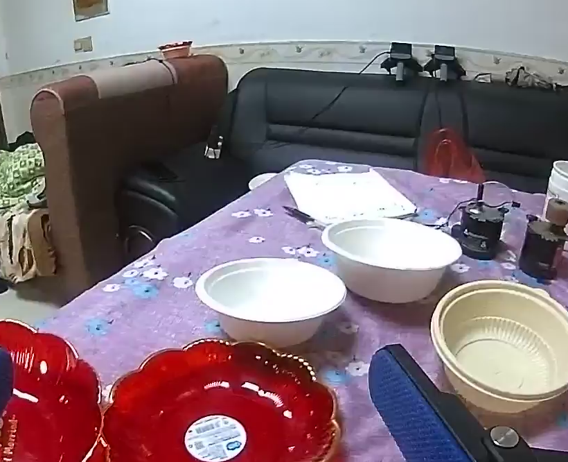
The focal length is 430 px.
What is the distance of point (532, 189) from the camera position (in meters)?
1.317

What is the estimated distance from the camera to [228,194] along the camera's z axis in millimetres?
1575

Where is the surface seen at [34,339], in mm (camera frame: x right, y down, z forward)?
(-199, 91, 296)

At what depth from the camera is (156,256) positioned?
51.0 cm

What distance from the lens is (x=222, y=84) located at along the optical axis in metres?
1.930

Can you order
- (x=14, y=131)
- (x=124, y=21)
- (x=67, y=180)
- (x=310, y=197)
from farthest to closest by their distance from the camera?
(x=14, y=131) > (x=124, y=21) > (x=67, y=180) > (x=310, y=197)

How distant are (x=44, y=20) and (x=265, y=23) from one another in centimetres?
165.5

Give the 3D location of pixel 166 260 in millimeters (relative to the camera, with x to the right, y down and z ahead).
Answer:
(-140, 36, 496)

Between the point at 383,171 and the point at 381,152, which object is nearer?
the point at 383,171

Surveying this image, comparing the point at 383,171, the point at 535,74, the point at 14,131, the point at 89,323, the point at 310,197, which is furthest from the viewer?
the point at 14,131

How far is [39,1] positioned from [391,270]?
3002mm

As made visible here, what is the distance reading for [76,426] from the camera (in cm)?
25.3

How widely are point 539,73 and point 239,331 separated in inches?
67.36

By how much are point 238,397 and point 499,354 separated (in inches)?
9.66

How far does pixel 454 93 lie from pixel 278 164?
0.752 meters

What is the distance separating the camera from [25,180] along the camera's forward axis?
1.751 m

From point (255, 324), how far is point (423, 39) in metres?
1.642

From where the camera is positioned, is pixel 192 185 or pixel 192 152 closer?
pixel 192 185

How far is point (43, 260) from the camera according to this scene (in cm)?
146.1

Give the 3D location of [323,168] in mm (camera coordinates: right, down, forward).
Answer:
(79, -122, 835)

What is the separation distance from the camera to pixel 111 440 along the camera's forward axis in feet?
0.802

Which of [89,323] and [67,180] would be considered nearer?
[89,323]

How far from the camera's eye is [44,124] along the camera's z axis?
4.006ft
